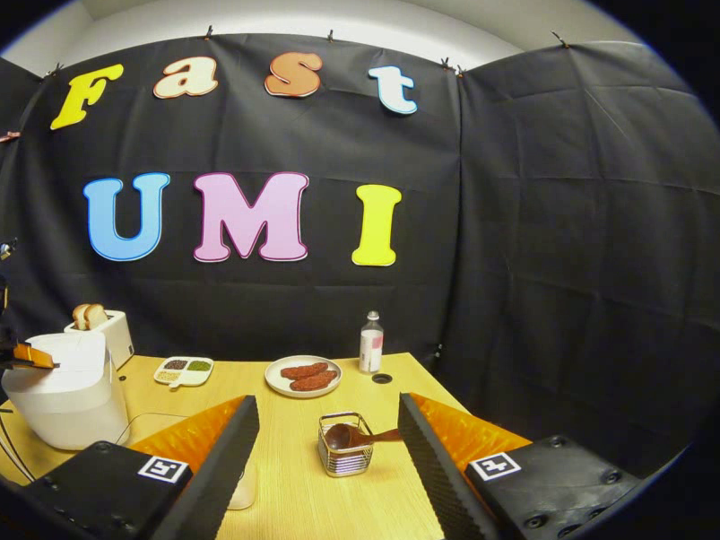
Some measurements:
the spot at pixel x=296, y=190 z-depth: 33.4 inches
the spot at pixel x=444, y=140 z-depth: 41.7 inches
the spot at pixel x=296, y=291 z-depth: 34.9 inches
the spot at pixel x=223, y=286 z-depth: 31.4 inches
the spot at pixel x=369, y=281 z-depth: 38.6 inches
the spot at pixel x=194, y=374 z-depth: 24.2 inches
